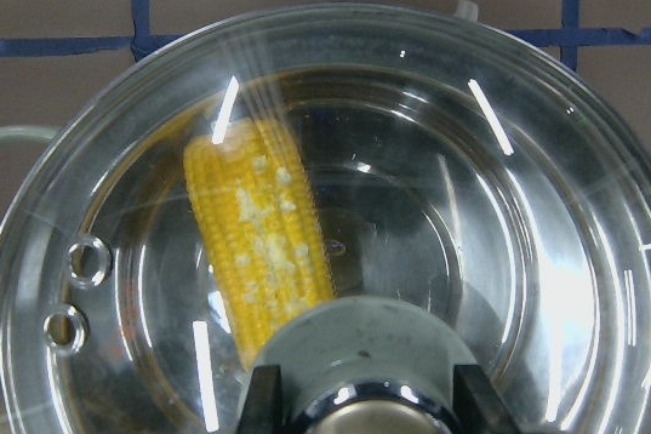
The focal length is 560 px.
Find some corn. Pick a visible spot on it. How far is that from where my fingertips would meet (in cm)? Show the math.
Where the fingertips would meet: at (366, 397), depth ≈ 16.0 cm
Corn: at (247, 186), depth ≈ 22.9 cm
Ahead = object depth − fingertip depth = 22.9 − 16.0 = 6.9 cm
Right of the fingertips ≈ -4.3 cm
Down from the fingertips ≈ -6.1 cm
Total distance = √(ahead² + right² + down²) = √(6.9² + (-4.3)² + (-6.1)²) = 10.2 cm
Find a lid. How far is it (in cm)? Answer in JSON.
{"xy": [485, 195], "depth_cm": 23.7}
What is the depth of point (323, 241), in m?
0.264
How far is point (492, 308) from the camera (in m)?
0.256
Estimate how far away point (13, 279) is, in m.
0.190
